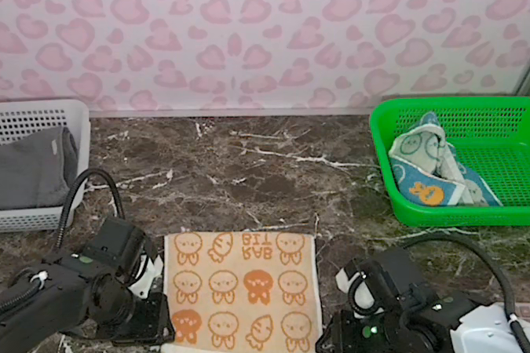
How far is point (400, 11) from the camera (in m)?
1.087
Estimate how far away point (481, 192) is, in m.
1.089
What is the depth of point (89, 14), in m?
1.082
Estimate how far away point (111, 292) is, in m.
0.696
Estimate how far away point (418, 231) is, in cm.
104.5
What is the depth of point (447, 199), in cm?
100.9
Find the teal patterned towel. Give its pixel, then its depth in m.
(427, 171), 1.062 m
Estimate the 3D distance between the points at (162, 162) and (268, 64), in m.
0.289
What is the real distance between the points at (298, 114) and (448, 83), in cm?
31.5
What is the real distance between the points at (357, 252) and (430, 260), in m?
0.124
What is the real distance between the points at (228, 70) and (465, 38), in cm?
46.0
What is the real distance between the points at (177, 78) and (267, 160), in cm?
25.0
